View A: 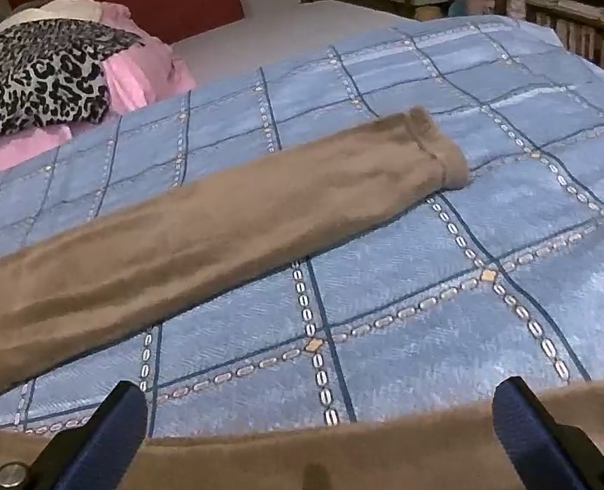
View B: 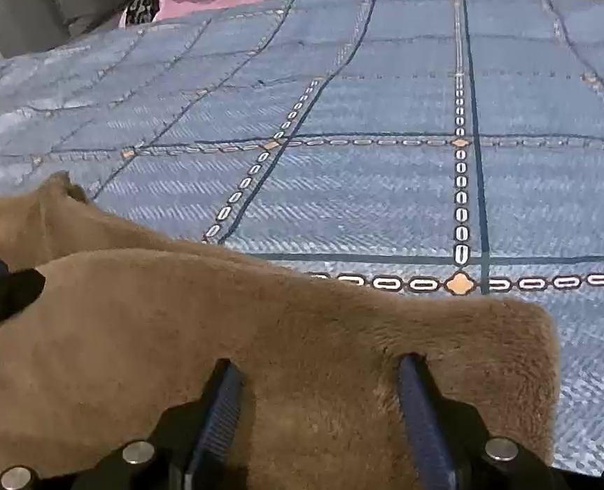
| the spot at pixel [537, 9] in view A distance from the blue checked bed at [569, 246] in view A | 250.8 cm |
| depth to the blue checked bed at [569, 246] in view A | 27.7 cm |
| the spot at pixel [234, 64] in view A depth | 160.1 cm |
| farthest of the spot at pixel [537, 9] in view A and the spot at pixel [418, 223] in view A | the spot at pixel [537, 9] in view A |
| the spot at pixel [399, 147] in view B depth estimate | 27.4 cm |
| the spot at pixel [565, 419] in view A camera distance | 16.9 cm |
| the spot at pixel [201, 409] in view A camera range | 26.1 cm |
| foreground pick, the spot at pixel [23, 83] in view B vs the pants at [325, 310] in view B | the pants at [325, 310] in view B |
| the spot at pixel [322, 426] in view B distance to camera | 10.8 cm |
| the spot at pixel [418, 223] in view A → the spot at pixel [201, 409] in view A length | 22.7 cm |
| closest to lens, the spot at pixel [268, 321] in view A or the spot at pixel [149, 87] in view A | the spot at pixel [268, 321] in view A |
